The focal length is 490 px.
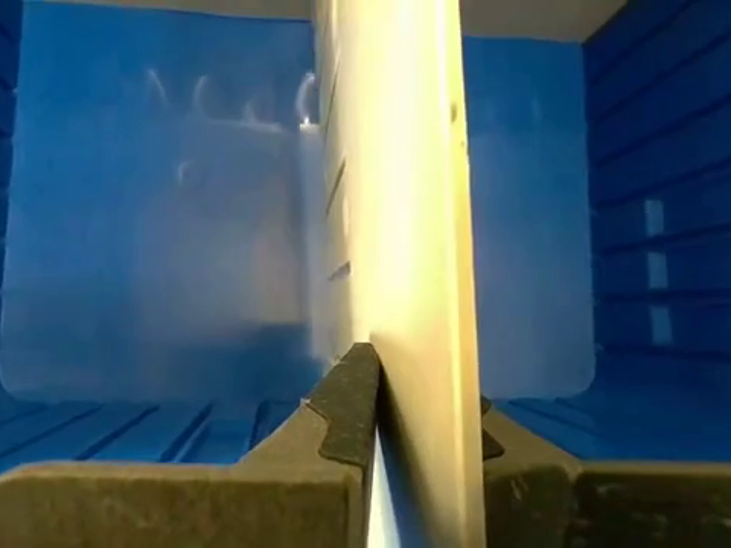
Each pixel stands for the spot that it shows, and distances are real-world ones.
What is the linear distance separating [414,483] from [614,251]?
0.690 ft

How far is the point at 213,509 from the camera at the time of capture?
0.113 feet

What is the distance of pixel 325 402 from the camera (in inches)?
2.90

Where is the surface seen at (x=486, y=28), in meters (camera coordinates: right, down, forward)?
(0.064, -0.130, 0.264)

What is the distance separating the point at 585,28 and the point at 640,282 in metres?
0.14

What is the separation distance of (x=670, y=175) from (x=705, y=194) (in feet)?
0.06

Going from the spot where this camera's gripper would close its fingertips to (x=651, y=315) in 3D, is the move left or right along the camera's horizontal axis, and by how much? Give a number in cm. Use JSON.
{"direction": "right", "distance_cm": 11.9}

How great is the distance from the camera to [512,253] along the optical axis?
0.840 feet

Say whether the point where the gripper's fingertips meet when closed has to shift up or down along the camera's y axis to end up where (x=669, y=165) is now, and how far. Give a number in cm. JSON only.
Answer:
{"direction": "up", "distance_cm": 6.7}

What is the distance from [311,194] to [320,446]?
185 mm

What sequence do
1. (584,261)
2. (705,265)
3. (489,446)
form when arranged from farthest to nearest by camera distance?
(584,261)
(705,265)
(489,446)

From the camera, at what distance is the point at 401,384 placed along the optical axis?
82 mm

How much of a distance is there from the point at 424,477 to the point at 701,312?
17.3 cm

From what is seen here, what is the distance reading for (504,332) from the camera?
0.824 ft

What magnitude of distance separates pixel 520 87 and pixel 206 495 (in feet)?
0.91

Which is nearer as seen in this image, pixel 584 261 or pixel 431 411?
pixel 431 411

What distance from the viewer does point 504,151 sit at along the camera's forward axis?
262 millimetres

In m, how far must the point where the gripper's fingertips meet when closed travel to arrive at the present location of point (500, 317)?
0.15

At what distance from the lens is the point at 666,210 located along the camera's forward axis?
218mm

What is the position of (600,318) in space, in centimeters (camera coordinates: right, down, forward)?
(11.5, 2.2, 24.7)

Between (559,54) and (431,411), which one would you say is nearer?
(431,411)

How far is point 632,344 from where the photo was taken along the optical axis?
230 millimetres

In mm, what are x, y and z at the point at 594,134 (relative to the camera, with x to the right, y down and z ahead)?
(119, -72, 262)

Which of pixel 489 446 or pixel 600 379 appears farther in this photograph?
pixel 600 379

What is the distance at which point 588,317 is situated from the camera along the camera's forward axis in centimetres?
25.1

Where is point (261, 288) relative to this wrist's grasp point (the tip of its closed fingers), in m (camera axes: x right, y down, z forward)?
(-0.053, -0.013, 0.119)

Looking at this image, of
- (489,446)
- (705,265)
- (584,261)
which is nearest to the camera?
(489,446)
